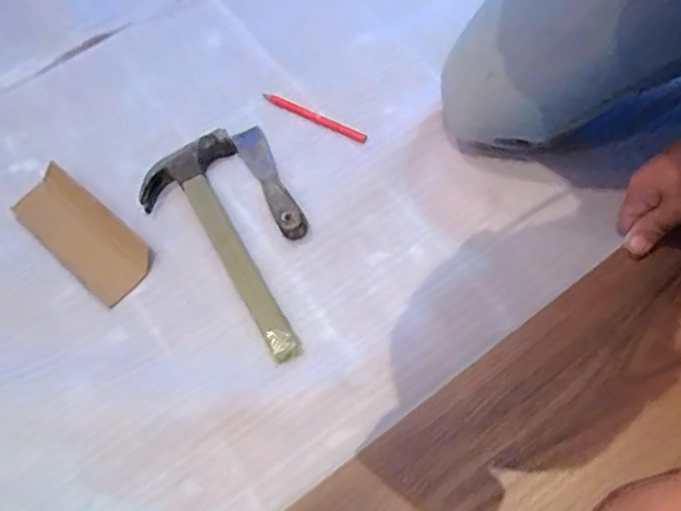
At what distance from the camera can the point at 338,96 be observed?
2.322 ft

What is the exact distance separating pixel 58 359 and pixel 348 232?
32.3cm

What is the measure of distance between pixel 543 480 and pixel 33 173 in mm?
664

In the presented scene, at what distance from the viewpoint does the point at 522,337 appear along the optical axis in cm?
45.8

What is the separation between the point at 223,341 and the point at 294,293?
0.088 meters

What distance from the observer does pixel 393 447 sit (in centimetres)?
45.0

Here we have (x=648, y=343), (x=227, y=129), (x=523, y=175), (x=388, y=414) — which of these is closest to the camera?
(x=648, y=343)

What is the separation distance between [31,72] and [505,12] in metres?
0.614

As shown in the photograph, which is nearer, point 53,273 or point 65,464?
point 65,464

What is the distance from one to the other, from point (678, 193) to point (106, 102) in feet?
2.181

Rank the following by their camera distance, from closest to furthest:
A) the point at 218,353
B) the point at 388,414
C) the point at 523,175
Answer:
the point at 388,414 → the point at 218,353 → the point at 523,175

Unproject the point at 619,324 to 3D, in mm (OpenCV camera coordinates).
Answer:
(238, 59, 439)

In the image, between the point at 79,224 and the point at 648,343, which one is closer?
the point at 648,343

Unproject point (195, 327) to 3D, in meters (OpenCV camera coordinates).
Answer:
(-0.150, 0.077, 0.576)

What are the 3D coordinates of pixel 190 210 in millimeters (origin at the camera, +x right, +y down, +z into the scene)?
(-168, -48, 643)

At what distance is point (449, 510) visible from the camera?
0.418 m

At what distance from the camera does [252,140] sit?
67.9 centimetres

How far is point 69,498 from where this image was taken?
49.8cm

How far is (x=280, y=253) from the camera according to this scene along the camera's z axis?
610mm

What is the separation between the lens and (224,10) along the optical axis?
802mm

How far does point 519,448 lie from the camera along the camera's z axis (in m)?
0.423

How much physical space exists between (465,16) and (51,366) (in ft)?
2.086

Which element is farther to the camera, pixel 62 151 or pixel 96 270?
pixel 62 151
